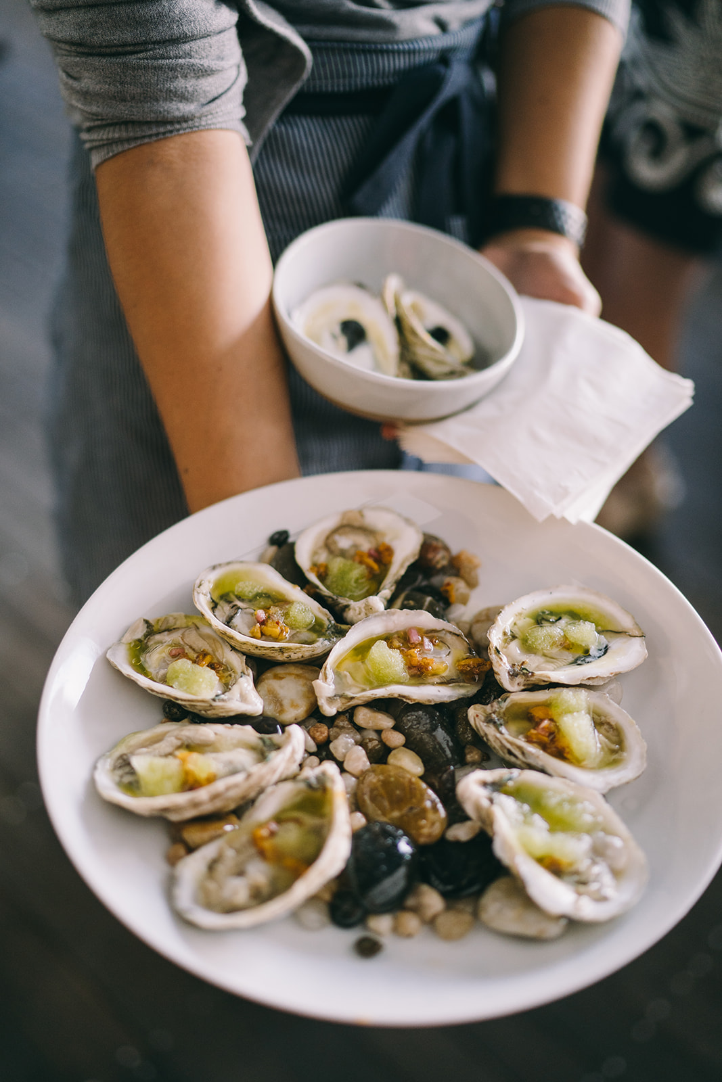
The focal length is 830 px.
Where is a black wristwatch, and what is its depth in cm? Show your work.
Location: (536, 216)
Edge pixels: (488, 210), (586, 222)
Apparent size = √((586 - 488)² + (222 - 210)²) = 99 px
Physical size ≈ 6.0 cm
Depth = focal length · physical size / apparent size = 830 · 6.0 / 99 = 50.3 cm
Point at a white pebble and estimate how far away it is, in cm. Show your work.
Location: (516, 912)
Edge pixels: (482, 895), (561, 934)
Apparent size = √((561 - 482)² + (934 - 895)²) = 88 px
Physical size ≈ 3.1 cm
Depth = focal length · physical size / apparent size = 830 · 3.1 / 88 = 29.2 cm
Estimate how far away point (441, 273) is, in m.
0.452
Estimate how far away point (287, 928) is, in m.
0.287
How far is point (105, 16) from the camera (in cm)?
33.7
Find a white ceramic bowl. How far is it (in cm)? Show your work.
Location: (418, 272)
Edge pixels: (277, 268), (515, 354)
Apparent size = √((515 - 277)² + (354 - 268)²) = 253 px
Physical size ≈ 13.3 cm
Depth = focal length · physical size / apparent size = 830 · 13.3 / 253 = 43.6 cm
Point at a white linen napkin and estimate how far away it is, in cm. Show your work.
Location: (561, 414)
Edge pixels: (424, 461), (660, 368)
Apparent size = √((660 - 424)² + (461 - 368)²) = 254 px
Physical size ≈ 12.8 cm
Depth = focal length · physical size / apparent size = 830 · 12.8 / 254 = 41.8 cm
